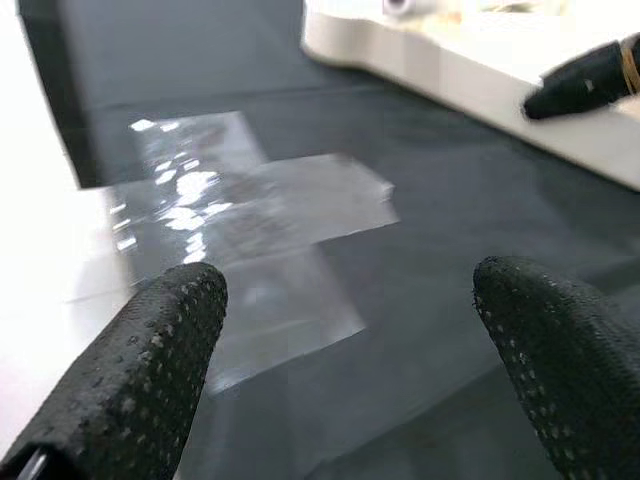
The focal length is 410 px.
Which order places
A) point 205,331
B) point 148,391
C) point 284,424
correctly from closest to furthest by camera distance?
point 148,391 < point 205,331 < point 284,424

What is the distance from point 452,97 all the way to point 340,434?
255mm

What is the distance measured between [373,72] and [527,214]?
17.4 centimetres

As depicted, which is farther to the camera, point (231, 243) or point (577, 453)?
point (231, 243)

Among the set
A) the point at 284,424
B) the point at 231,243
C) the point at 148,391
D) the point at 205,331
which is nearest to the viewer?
the point at 148,391

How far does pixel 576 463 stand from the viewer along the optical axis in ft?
0.212

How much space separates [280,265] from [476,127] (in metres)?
0.196

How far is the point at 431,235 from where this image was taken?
21.6cm

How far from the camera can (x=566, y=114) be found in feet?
0.873

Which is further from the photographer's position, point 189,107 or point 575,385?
point 189,107

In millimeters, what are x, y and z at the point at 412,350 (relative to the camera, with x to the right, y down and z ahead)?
(36, 46, 168)

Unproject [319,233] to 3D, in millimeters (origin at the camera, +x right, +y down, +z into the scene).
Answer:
(-3, -2, 202)

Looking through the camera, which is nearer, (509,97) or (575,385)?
(575,385)

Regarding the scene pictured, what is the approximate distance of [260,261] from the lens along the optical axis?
0.624 ft

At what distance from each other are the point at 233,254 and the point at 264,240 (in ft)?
0.055

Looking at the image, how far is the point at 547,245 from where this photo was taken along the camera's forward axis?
22.6 centimetres

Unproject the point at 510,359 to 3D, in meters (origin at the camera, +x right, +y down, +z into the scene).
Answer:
(0.038, 0.025, 0.084)

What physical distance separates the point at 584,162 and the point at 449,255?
0.493ft

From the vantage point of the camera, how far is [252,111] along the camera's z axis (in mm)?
262

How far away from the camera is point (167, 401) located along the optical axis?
0.067m

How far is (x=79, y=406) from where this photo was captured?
0.176 feet

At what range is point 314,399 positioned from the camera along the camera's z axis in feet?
0.493

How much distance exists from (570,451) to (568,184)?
248mm
